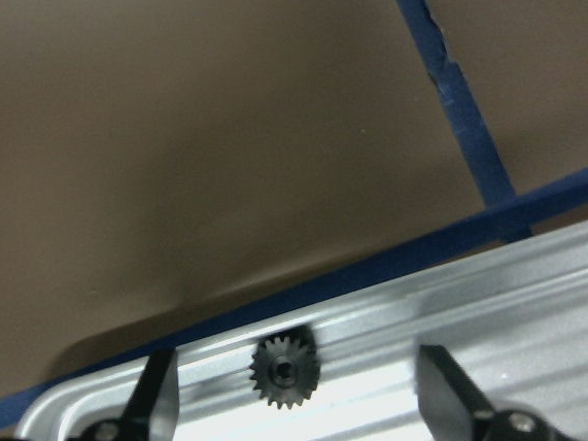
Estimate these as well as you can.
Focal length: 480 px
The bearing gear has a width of 2.1 cm.
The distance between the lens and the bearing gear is 14.9 cm.
